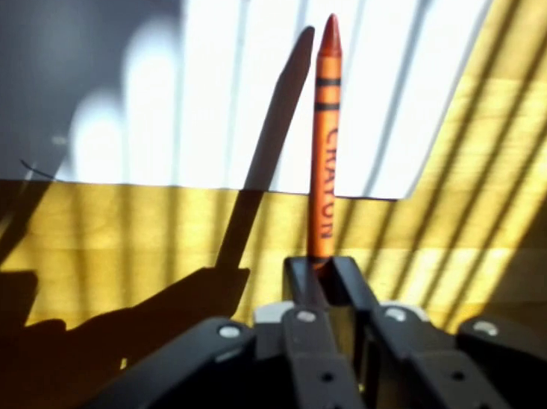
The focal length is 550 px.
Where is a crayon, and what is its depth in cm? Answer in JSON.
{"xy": [325, 154], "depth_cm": 15.2}
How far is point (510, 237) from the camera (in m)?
0.210
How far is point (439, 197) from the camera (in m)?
0.193
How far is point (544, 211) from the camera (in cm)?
20.4
